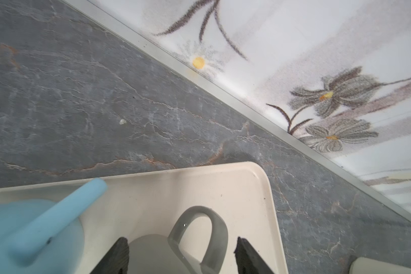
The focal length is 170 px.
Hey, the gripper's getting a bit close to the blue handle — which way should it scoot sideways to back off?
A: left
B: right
B
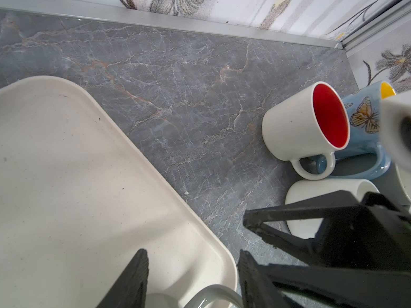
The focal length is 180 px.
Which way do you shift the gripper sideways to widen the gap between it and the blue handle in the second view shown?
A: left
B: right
A
